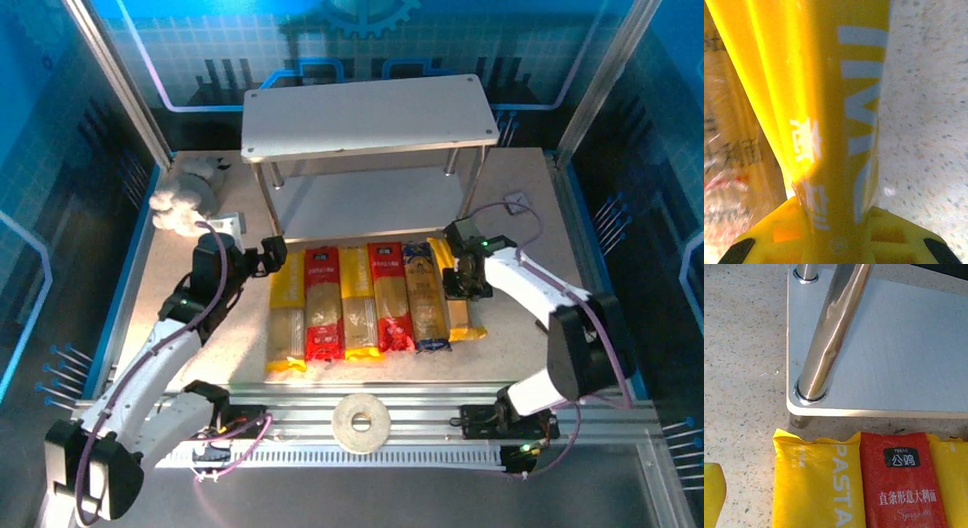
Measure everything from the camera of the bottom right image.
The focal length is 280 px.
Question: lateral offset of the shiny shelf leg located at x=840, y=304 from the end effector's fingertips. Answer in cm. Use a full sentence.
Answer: I need to move sideways to line up with the shiny shelf leg located at x=840, y=304, and the move is 1.1 centimeters to the left.

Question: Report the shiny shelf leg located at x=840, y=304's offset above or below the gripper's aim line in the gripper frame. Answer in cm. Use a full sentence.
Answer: Looking through the wrist camera, the vertical separation between the gripper's forward line and the shiny shelf leg located at x=840, y=304 is 3.4 centimeters up.

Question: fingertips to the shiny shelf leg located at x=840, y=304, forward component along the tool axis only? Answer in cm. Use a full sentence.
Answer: The remaining forward travel before the fingers are even with the shiny shelf leg located at x=840, y=304 is 10.4 centimeters.

